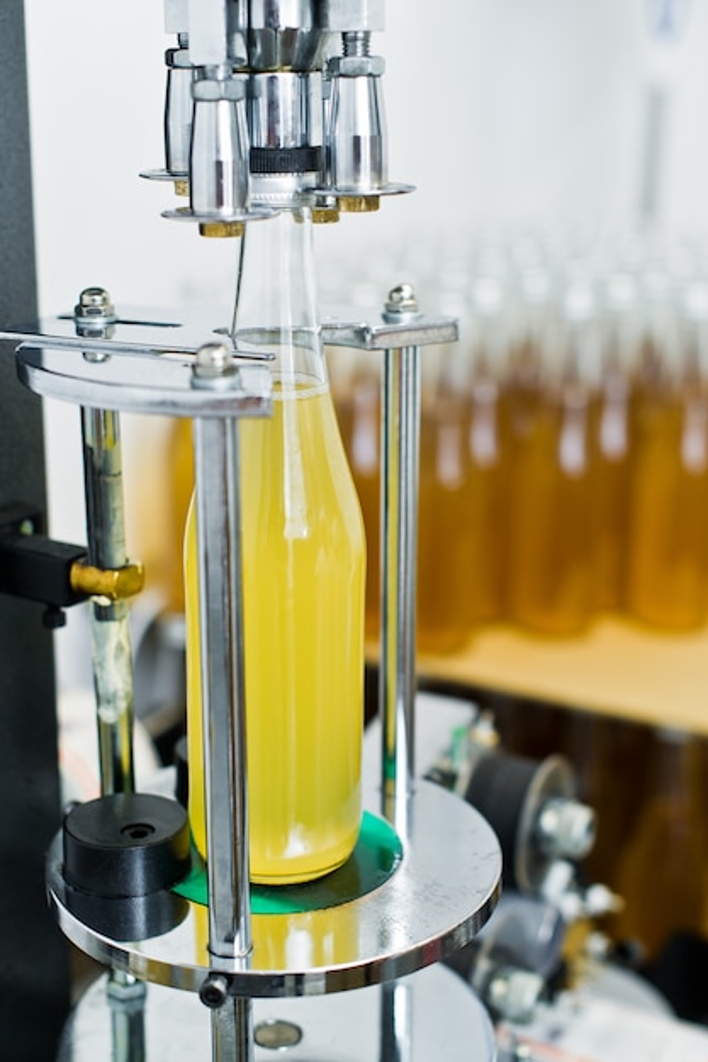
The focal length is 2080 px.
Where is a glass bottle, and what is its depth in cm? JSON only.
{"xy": [292, 579], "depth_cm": 71.6}
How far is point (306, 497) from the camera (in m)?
0.726
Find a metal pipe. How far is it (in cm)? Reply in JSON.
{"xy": [224, 684], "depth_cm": 66.6}
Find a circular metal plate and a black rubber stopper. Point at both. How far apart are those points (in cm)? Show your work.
Circular metal plate: pixel (340, 932), depth: about 70.9 cm
Black rubber stopper: pixel (126, 845), depth: about 72.6 cm
Difference in the image plane: about 8.0 cm
Depth difference = 72.6 - 70.9 = 1.7 cm
Total distance = sqrt(difference in the image plane^2 + depth difference^2) = sqrt(8.0^2 + 1.7^2) = 8.2 cm
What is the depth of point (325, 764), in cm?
74.0
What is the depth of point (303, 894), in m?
0.735
